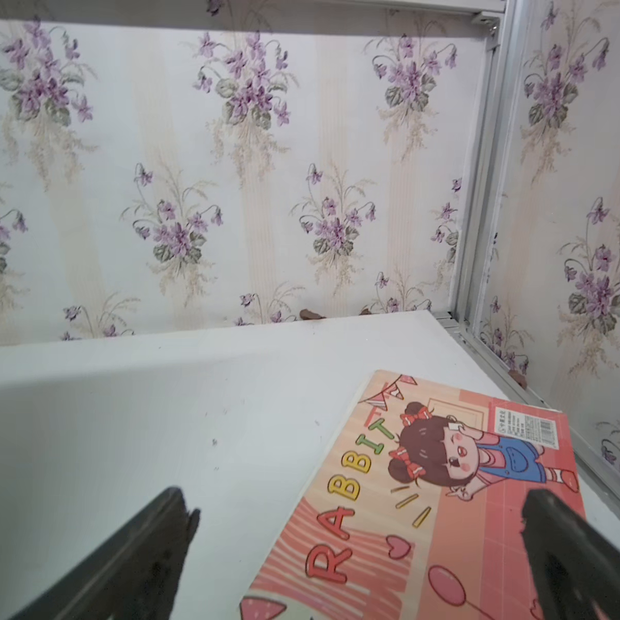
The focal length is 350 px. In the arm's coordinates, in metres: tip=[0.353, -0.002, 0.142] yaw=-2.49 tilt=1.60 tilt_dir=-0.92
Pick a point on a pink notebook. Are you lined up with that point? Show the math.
Pink notebook: at (400, 541)
Where the gripper would land if lowered vertically: below the image
Gap right in the image ≈ 0.034 m
Gap up in the image ≈ 0.082 m
Image right, in the arm's axes = (cos(yaw), sin(yaw)) = (cos(-2.49), sin(-2.49)) = (-0.795, -0.606)
Image up, in the arm's axes = (-sin(yaw), cos(yaw)) = (0.606, -0.795)
Move = gap right * image right + gap up * image up = 0.034 * (-0.795, -0.606) + 0.082 * (0.606, -0.795) = (0.023, -0.086) m
Goal = tip + move = (0.353, -0.002) + (0.023, -0.086) = (0.376, -0.088) m
Length of the move = sqrt(0.023^2 + (-0.086)^2) = 0.089 m
Lined up (within 0.02 m)? 0.089 >= 0.02, so no
